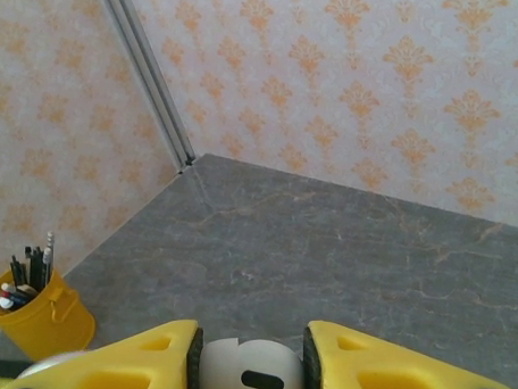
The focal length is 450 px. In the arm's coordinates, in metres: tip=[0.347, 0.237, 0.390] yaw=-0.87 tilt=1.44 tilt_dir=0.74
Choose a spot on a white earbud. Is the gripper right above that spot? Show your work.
White earbud: at (247, 374)
Where the gripper would land: (256, 342)
Error right in the picture: about -0.001 m
Error up in the picture: about -0.009 m
Picture right, in the arm's axes = (cos(yaw), sin(yaw)) = (cos(-0.87), sin(-0.87)) = (0.645, -0.764)
Picture up, in the arm's axes = (-sin(yaw), cos(yaw)) = (0.764, 0.645)
Move = error right * picture right + error up * picture up = -0.001 * (0.645, -0.764) + (-0.009) * (0.764, 0.645) = (-0.008, -0.005) m
Goal = tip + move = (0.347, 0.237) + (-0.008, -0.005) = (0.339, 0.232) m
Distance to move = sqrt((-0.008)^2 + (-0.005)^2) = 0.009 m
Lined up (within 0.02 m)? 0.009 < 0.02, so yes
